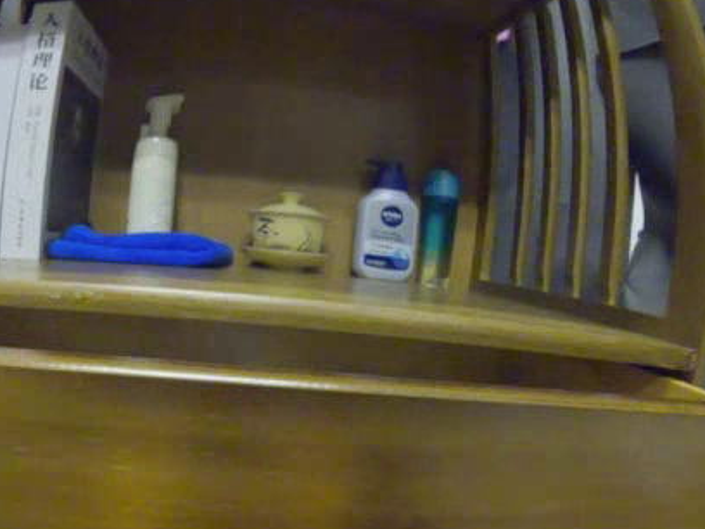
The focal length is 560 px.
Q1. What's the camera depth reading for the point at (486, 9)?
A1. In camera coordinates, the point at (486, 9) has a depth of 561 millimeters.

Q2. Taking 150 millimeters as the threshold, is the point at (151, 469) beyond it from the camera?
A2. no

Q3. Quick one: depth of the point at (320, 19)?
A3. The point at (320, 19) sits 595 millimeters from the camera.

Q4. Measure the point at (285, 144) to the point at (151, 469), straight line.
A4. The estimated distance from the point at (151, 469) to the point at (285, 144) is 513 millimeters.

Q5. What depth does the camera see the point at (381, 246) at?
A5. The distance from the camera to the point at (381, 246) is 565 millimeters.

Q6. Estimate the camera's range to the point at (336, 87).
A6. The distance from the camera to the point at (336, 87) is 597 millimeters.

